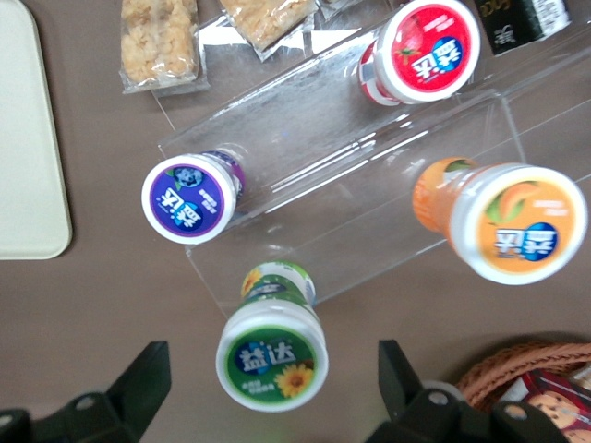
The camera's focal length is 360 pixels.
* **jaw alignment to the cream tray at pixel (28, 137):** 27.5 cm to the left and 11.3 cm up
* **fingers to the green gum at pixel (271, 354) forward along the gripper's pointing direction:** 1.2 cm
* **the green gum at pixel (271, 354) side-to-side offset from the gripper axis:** 0.3 cm to the left
